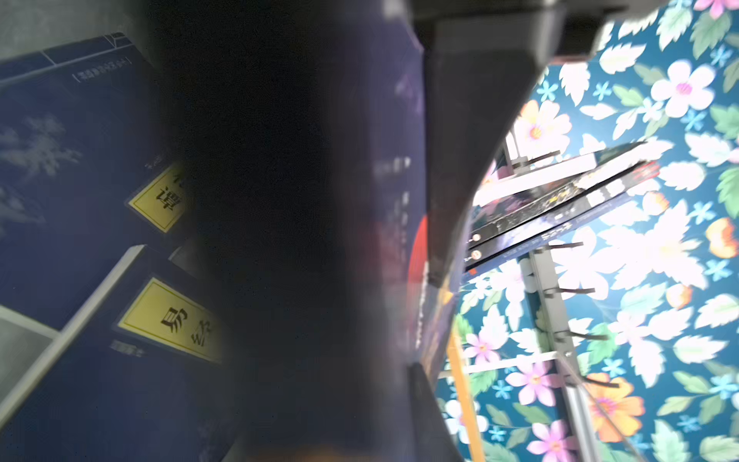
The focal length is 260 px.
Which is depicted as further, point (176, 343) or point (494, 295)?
point (494, 295)

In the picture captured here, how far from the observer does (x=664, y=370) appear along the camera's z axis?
0.47 m

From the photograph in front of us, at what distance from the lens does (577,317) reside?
500 mm

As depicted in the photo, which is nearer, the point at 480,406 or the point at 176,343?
the point at 176,343

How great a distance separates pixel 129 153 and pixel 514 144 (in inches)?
21.39

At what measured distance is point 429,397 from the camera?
6.9 centimetres

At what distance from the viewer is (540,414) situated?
51.9 centimetres

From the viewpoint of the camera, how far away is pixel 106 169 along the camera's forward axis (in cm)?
17.5

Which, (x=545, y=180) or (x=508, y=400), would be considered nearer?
(x=545, y=180)

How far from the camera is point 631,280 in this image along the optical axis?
1.569 ft

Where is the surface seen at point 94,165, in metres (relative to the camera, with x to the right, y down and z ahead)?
(-0.190, -0.035, 0.169)

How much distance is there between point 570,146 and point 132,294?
25.01 inches

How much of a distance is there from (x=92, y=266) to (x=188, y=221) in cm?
6.7

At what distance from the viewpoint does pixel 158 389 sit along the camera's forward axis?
173 millimetres

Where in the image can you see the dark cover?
(300, 240)

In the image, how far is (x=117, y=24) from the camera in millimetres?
213

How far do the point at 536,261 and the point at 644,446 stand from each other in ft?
1.24

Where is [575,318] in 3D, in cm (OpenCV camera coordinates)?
(36.2, 17.2, 50.0)
